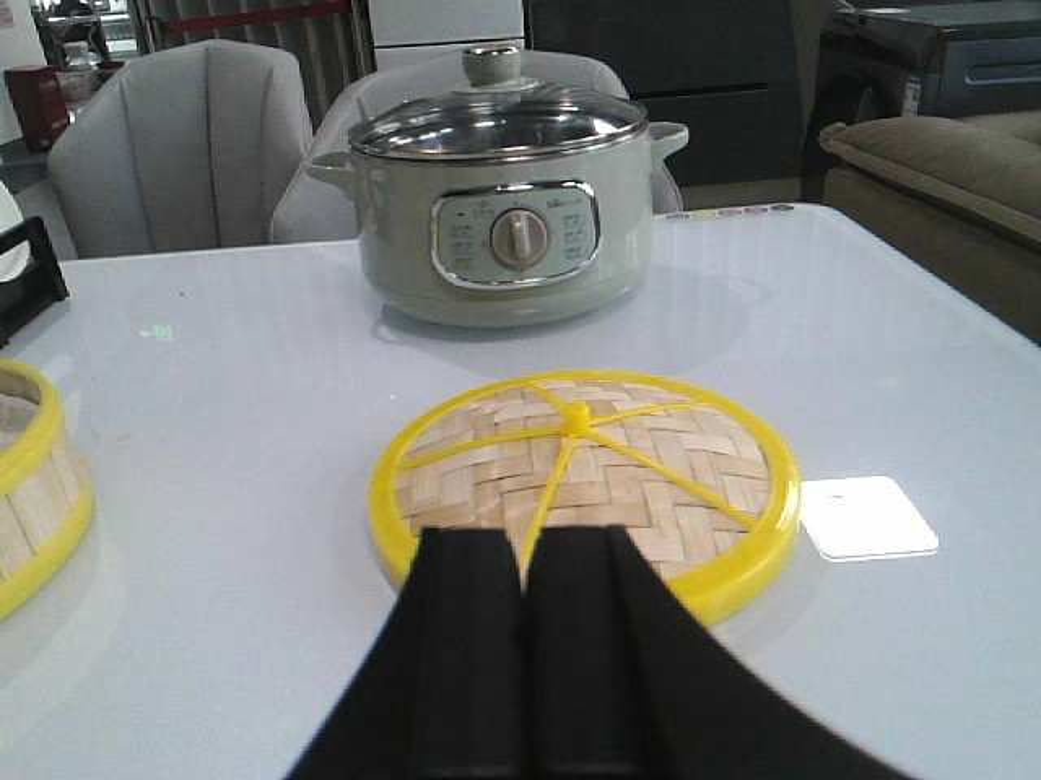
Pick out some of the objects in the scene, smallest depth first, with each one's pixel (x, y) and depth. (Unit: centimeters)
- black plastic object: [698, 712], 7.4 cm
- black plastic object: [438, 694], 7.9 cm
- yellow bamboo steamer lid: [708, 493], 37.6 cm
- white square card: [851, 519], 39.9 cm
- green electric cooking pot: [505, 199], 55.1 cm
- gray upholstered chair: [309, 210], 94.0 cm
- brown cushion: [993, 177], 122.5 cm
- gray upholstered chair: [194, 145], 148.6 cm

